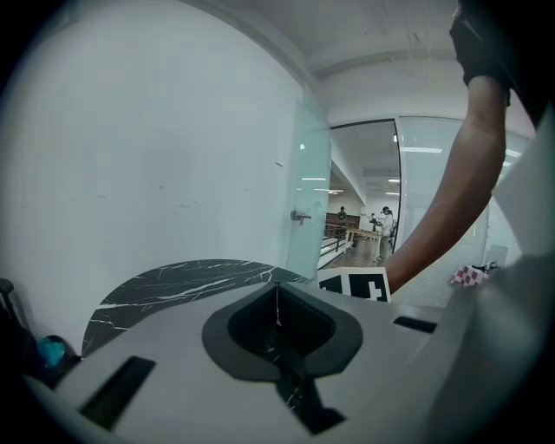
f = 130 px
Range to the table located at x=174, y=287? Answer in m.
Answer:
0.366 meters or so.
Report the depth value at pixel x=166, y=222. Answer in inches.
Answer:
Pixel x=166, y=222 sits about 20.2 inches away.
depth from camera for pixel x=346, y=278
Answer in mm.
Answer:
The depth is 112 millimeters.
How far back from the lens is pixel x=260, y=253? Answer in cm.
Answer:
Around 96.6 centimeters.
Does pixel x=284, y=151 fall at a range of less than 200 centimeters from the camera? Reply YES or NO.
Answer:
YES
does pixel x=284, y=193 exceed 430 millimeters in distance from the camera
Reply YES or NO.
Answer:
YES
